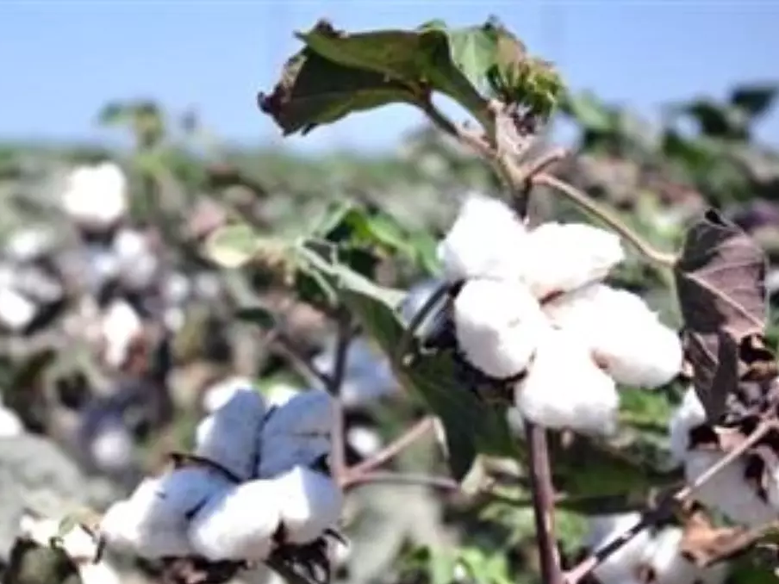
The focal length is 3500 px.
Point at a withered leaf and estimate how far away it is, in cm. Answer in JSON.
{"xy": [719, 303], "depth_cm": 103.9}
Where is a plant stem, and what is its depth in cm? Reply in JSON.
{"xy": [548, 543], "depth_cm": 107.0}
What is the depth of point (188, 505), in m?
1.09
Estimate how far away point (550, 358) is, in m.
1.03
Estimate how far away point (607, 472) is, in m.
1.24
